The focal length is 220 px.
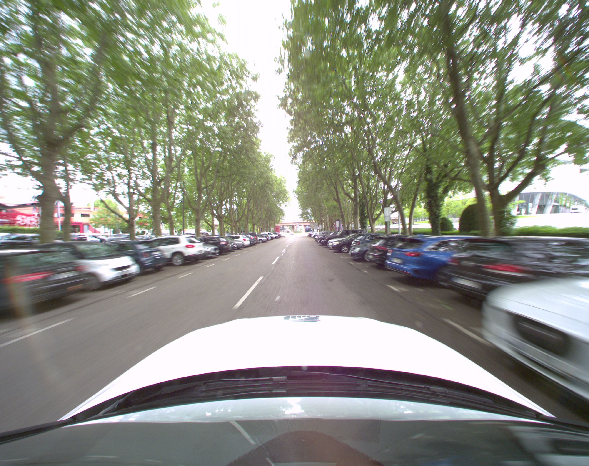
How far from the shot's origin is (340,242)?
1639 centimetres

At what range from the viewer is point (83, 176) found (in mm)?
21858

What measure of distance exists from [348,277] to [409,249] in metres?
2.15

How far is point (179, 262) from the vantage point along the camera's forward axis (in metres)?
11.7

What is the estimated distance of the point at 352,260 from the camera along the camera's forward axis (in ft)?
39.2

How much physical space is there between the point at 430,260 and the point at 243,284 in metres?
5.44

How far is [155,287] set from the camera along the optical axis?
22.5 ft

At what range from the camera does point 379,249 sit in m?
9.05

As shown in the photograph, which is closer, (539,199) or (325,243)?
(325,243)

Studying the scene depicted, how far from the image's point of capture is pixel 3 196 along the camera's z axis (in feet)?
175

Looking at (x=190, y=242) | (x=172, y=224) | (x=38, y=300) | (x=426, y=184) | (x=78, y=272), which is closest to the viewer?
(x=38, y=300)

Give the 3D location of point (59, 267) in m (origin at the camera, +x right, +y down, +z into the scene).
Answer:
(-5.60, 0.83, 5.17)

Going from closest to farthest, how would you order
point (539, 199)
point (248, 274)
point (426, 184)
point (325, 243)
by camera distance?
point (248, 274), point (325, 243), point (426, 184), point (539, 199)

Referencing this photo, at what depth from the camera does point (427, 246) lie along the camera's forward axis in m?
6.29

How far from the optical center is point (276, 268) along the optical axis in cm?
955

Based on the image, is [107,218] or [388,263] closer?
[388,263]

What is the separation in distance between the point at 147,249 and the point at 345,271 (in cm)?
859

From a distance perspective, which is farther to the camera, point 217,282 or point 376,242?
point 376,242

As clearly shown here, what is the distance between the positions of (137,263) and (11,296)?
462 cm

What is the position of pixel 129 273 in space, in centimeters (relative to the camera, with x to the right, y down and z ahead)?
(-587, 143, 765)

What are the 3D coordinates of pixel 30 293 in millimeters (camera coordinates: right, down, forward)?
(-5597, 1266, 4601)

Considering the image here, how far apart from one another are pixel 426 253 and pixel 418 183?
26573mm

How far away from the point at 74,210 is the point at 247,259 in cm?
7943
